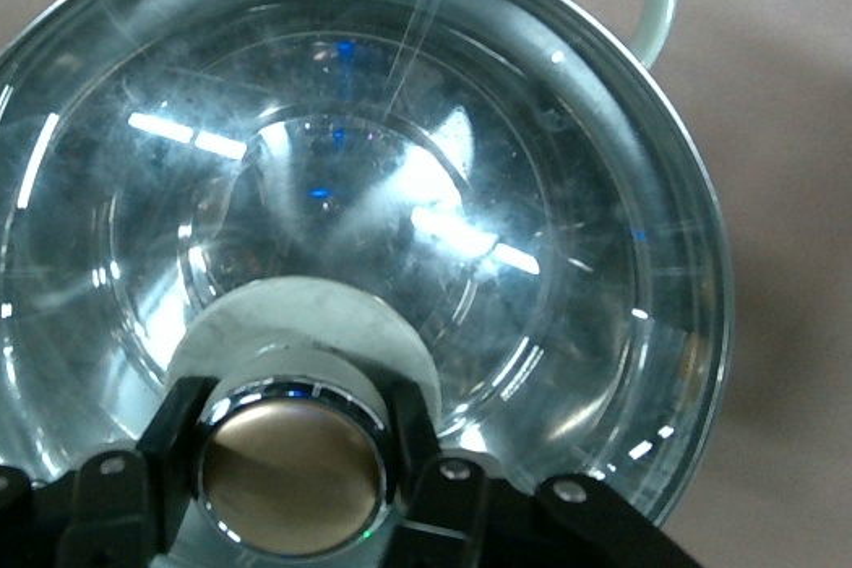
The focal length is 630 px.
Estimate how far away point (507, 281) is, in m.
0.229
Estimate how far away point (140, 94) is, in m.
0.199
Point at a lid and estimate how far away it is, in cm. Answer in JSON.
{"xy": [302, 159], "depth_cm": 24.3}
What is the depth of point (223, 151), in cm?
23.4
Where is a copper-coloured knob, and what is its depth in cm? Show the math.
Position in the image: (291, 481)
Edges: (200, 477), (380, 477)
Size in the image = 380 − 200 = 180 px
True size ≈ 3.8 cm
Distance from the camera = focal length × true size / size in the image = 630 × 3.8 / 180 = 13.3 cm
